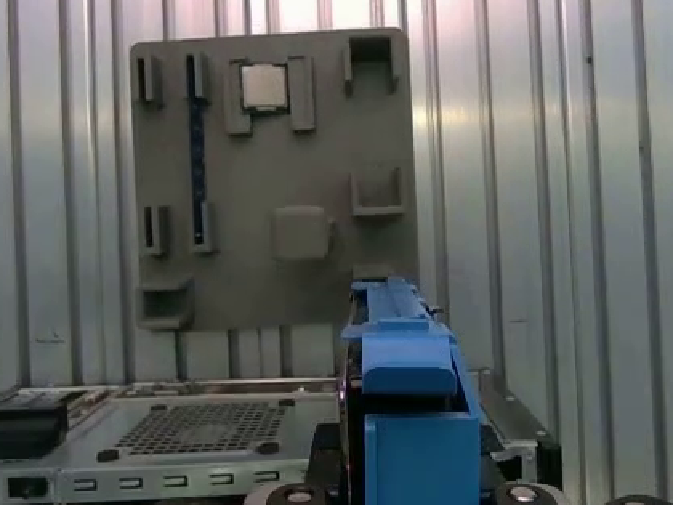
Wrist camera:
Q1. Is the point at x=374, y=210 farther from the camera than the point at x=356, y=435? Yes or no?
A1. Yes

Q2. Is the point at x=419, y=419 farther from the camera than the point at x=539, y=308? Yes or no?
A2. No

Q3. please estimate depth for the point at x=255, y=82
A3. Around 46.1 centimetres

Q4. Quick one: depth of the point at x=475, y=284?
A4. Around 48.0 centimetres

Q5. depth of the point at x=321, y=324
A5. Around 48.3 centimetres

